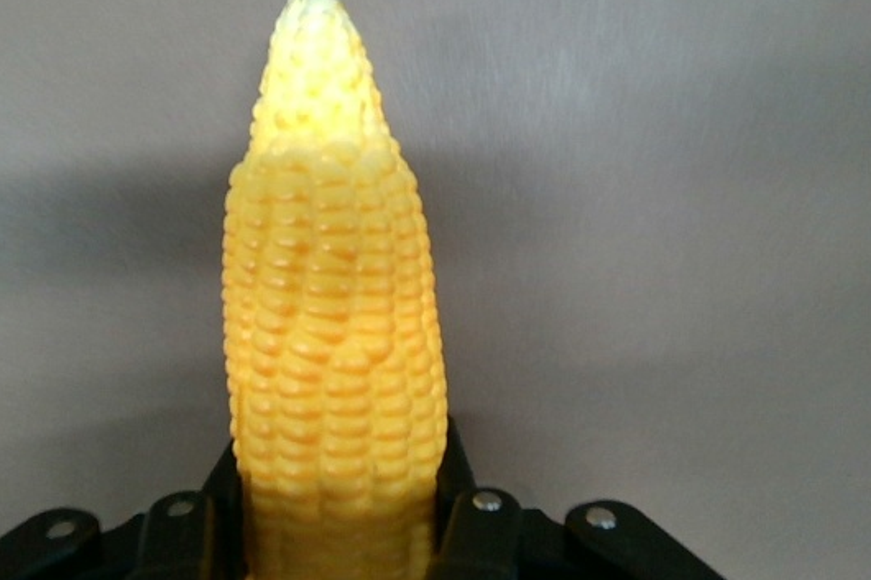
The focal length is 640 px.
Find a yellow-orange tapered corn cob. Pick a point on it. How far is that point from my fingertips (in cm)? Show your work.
Where the fingertips would meet: at (350, 447), depth ≈ 16.4 cm
Yellow-orange tapered corn cob: at (331, 319), depth ≈ 11.8 cm
Forward = object depth - fingertip depth = 11.8 - 16.4 = -4.6 cm
Right of the fingertips ≈ 0.0 cm
Down from the fingertips ≈ -4.1 cm
Distance = √(forward² + right² + down²) = √((-4.6)² + 0.0² + (-4.1)²) = 6.2 cm
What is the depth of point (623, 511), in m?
0.108
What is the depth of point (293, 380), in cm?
11.8
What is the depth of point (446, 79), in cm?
14.9
